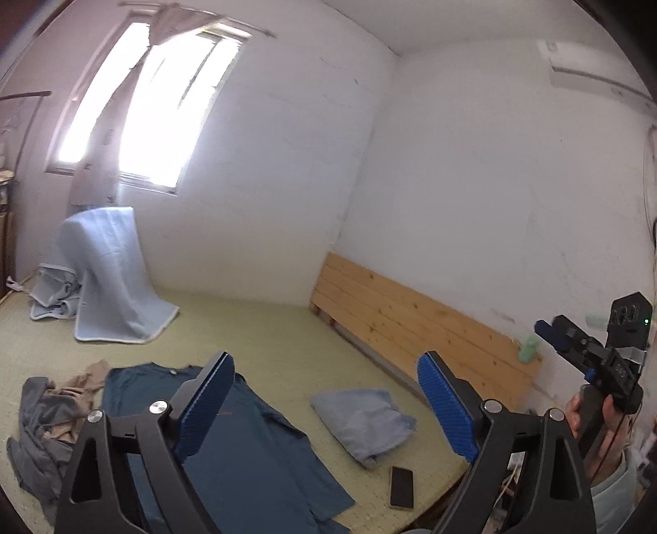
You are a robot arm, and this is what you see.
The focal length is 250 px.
Give me the direct distance from the surface at (200, 284) to the surface at (267, 497).
[A] 0.39 meters
[B] 0.70 meters
[C] 1.26 meters
Answer: [C] 1.26 meters
In this picture, how far from the camera is the surface at (439, 95)?
[A] 1.79 meters
[B] 0.59 meters
[C] 0.85 meters
[D] 1.23 meters
Answer: [D] 1.23 meters
what's the real distance the surface at (353, 211) to the surface at (209, 179)
[A] 1.71 meters
[B] 1.01 meters
Answer: [B] 1.01 meters
